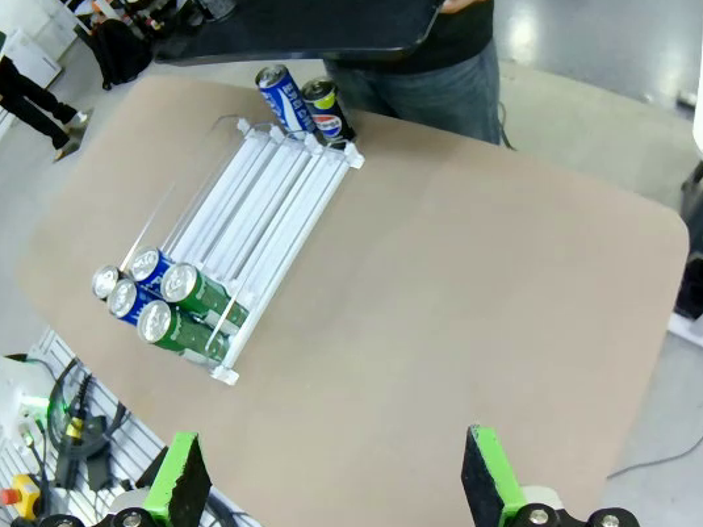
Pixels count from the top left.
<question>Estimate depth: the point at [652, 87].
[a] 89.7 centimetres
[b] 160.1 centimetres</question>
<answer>b</answer>
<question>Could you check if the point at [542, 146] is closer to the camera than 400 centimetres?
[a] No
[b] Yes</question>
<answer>b</answer>
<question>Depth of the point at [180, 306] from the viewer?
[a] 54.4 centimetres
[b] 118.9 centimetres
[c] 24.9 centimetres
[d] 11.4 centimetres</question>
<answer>a</answer>
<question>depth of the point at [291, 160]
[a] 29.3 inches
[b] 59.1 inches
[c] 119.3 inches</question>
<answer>a</answer>
